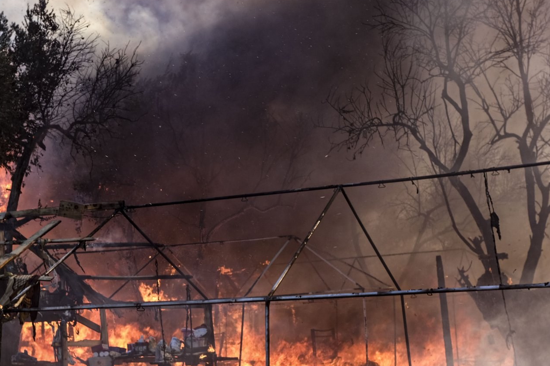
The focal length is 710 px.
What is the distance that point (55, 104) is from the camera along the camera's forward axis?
2441cm

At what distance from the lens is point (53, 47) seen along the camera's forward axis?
24.3 m

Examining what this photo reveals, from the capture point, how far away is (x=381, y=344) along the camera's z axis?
22.7 m

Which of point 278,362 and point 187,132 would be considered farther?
point 187,132

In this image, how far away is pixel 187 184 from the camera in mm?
30582

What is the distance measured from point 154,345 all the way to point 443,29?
15723mm

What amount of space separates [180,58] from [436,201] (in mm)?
12949

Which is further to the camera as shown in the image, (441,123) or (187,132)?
(187,132)

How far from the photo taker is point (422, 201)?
1044 inches

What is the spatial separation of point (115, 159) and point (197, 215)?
4.17m

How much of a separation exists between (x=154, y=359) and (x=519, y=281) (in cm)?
1425

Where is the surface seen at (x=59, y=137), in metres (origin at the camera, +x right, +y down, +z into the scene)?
(-8.48, -1.81, 27.34)

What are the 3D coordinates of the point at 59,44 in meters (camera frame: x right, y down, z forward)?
(-7.59, -4.92, 24.65)

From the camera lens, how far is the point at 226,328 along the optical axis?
2388cm

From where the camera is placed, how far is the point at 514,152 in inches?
986

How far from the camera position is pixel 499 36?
2443cm

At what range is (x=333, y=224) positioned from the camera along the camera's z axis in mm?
28421

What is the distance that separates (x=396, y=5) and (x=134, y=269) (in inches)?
562

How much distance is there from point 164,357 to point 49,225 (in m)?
3.93

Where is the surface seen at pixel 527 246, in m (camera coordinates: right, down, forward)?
(8.31, 2.15, 24.75)

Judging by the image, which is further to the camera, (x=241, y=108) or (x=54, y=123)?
(x=241, y=108)
